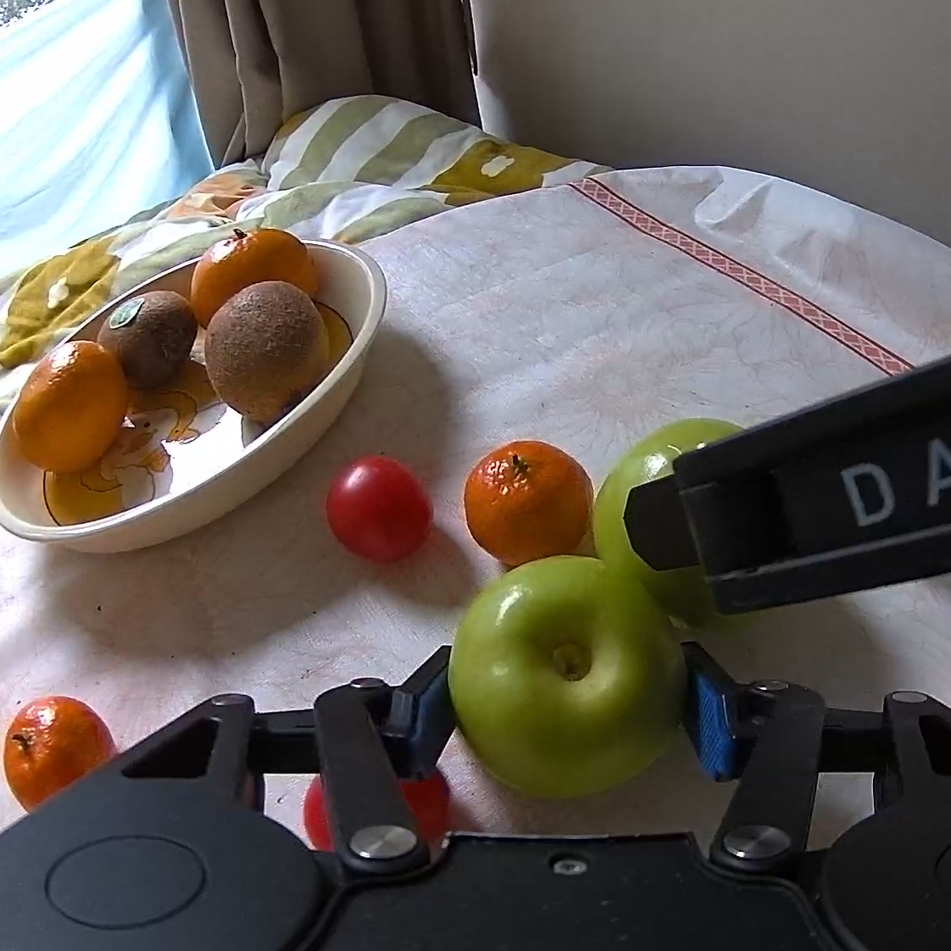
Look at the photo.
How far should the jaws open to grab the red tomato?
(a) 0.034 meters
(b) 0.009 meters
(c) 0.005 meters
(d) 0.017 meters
a
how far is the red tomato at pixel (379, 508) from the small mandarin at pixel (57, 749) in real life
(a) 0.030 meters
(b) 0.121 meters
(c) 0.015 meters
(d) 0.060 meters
b
